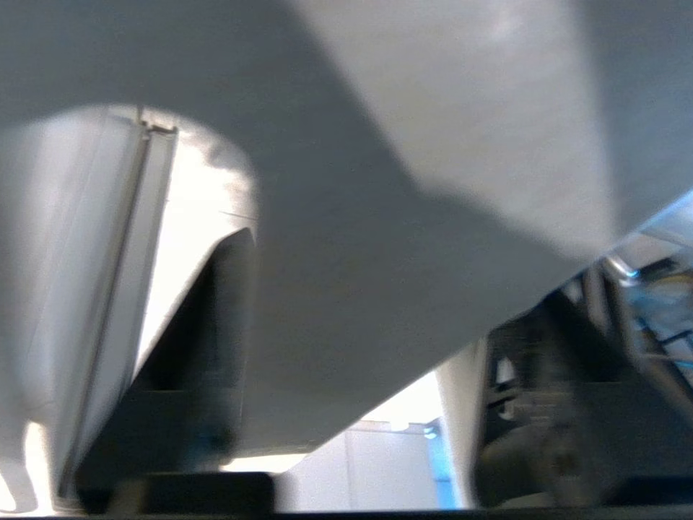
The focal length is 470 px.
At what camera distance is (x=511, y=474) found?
45.0 centimetres

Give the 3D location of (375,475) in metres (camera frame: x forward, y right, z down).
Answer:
(2.451, 0.150, 1.152)

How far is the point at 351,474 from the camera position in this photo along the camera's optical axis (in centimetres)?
239.9

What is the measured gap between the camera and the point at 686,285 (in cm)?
155.6

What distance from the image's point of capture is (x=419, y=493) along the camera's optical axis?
2.499 m

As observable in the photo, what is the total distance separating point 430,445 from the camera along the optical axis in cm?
267.8

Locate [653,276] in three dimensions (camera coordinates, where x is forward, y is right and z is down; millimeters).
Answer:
(1562, 1017, 56)

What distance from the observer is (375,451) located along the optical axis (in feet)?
8.263

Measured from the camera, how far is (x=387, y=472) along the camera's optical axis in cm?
248.8

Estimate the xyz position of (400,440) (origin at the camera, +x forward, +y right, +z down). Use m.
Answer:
(2.607, 0.297, 1.023)

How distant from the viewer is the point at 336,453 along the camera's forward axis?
7.847ft

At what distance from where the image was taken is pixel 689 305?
1.603 meters
